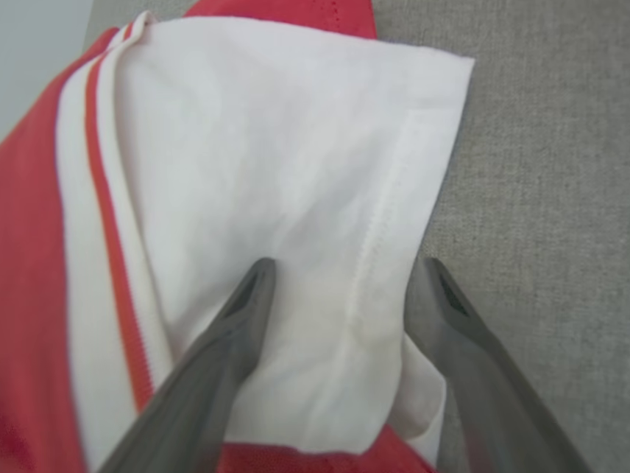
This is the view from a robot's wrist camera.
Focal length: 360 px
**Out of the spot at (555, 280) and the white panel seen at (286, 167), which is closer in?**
The spot at (555, 280)

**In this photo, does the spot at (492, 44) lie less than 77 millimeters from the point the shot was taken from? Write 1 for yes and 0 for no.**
0

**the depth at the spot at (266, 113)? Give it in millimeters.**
Around 112 millimeters

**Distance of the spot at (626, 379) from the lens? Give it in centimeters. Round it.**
Around 8 centimeters

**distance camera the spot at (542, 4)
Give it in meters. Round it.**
Around 0.10 meters

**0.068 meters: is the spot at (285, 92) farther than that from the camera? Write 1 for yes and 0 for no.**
1

